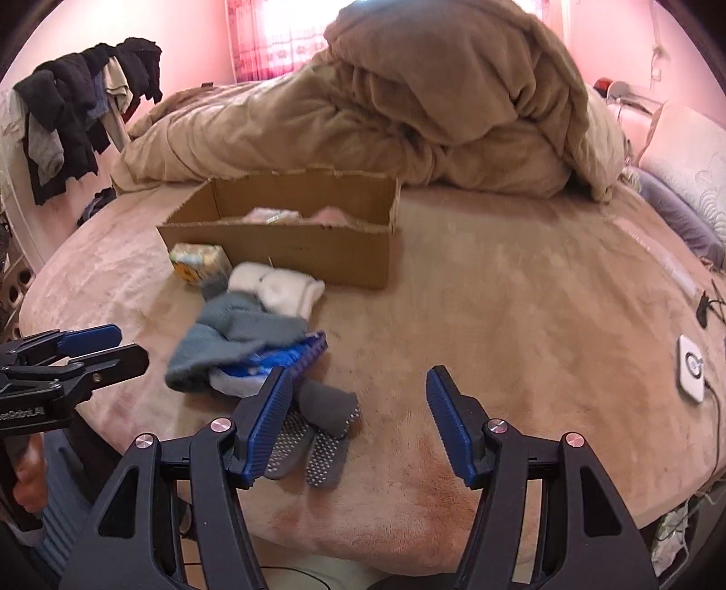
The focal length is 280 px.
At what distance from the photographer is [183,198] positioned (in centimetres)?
46.8

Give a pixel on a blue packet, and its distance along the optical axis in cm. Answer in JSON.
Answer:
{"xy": [290, 358], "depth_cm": 16.0}

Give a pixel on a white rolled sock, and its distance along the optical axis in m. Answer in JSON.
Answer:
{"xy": [282, 288], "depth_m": 0.219}

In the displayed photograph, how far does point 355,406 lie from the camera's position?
0.165 meters

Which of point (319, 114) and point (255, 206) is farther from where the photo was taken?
point (319, 114)

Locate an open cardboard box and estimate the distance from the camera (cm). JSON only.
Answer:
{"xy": [290, 245], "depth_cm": 23.7}

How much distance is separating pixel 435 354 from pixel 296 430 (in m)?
0.116

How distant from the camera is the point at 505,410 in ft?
0.551

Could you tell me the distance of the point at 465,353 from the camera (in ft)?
0.676

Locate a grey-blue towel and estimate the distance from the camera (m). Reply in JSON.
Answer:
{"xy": [226, 341], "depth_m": 0.180}

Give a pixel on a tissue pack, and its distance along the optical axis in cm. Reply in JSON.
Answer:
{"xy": [199, 263], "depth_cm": 23.4}

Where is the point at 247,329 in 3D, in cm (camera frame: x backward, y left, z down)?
(-18.4, 7.8, 2.2)

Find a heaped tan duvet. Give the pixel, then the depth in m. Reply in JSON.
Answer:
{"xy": [408, 113], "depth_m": 0.351}

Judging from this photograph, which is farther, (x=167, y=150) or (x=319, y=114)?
(x=167, y=150)

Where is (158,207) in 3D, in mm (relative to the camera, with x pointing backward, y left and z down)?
(-460, 426, -192)

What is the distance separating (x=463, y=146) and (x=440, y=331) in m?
0.331

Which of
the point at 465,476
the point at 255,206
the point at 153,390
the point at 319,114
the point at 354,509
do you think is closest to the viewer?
the point at 465,476

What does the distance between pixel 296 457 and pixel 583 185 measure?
718 mm

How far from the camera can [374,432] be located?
170 mm

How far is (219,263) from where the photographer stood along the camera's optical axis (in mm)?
241

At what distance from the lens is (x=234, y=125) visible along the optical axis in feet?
1.357

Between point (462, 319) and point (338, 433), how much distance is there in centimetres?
14.0

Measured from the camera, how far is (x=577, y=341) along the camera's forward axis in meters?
0.203
